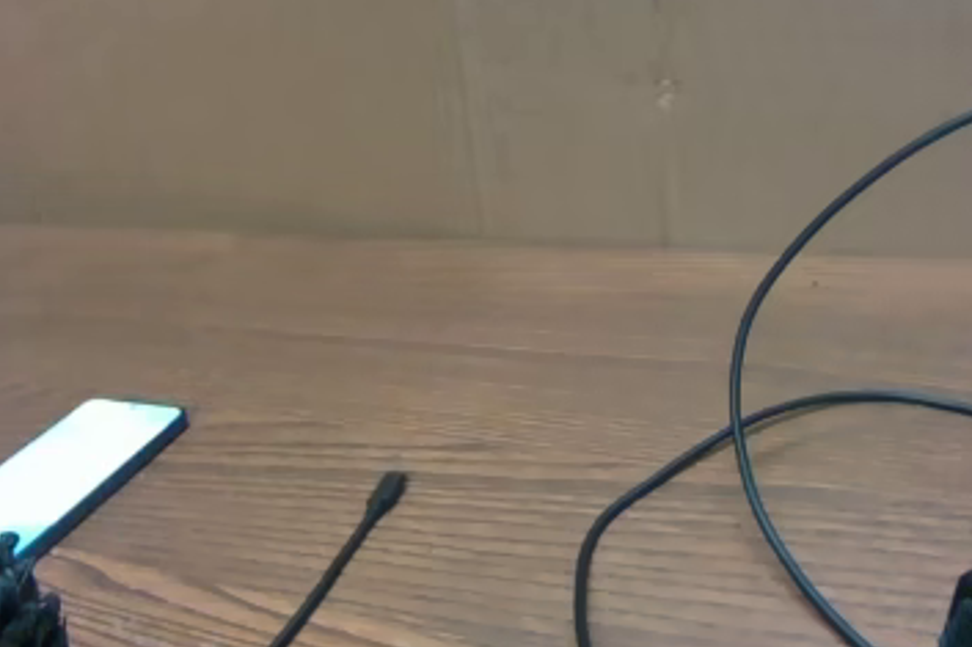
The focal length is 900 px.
Query: If a vertical line through the gripper splits the frame and I delete the piece holding the phone, is it the right or left piece that gets deleted?
Result: Left
Query: Where would the phone land, bottom or top, once the image is given a quarter-turn clockwise?
Result: Top
